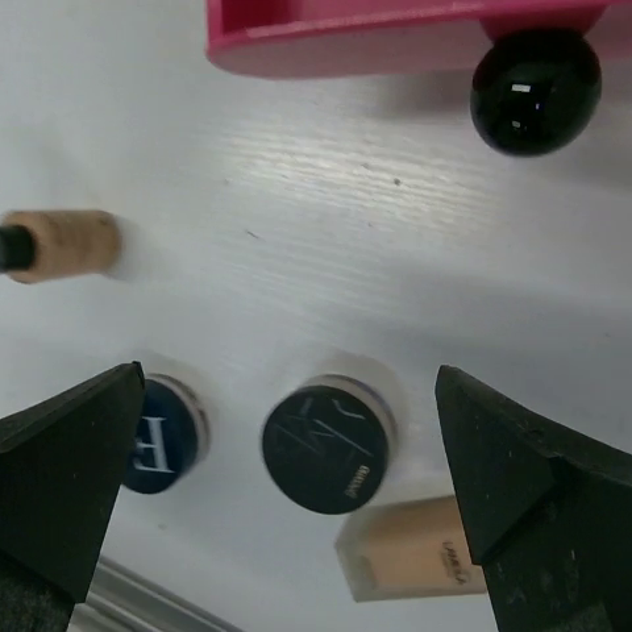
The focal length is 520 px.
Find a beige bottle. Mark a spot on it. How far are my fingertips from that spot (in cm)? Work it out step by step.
Where the fingertips would meet: at (286, 378), depth ≈ 14.9 cm
Beige bottle: at (36, 246), depth ≈ 24.4 cm
Ahead = object depth - fingertip depth = 24.4 - 14.9 = 9.5 cm
Right of the fingertips ≈ -12.2 cm
Down from the fingertips ≈ -5.0 cm
Distance = sqrt(ahead^2 + right^2 + down^2) = sqrt(9.5^2 + (-12.2)^2 + (-5.0)^2) = 16.3 cm
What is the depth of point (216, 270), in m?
0.272
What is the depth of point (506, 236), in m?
0.218
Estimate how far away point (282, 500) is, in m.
0.285
